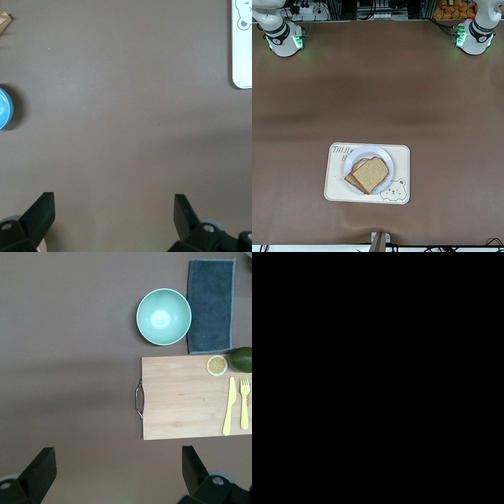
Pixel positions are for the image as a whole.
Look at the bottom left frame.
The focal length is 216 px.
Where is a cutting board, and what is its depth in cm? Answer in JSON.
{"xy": [198, 397], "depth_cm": 59.7}
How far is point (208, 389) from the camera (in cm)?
59.5
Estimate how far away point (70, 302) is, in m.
0.546
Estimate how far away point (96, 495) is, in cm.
64.1
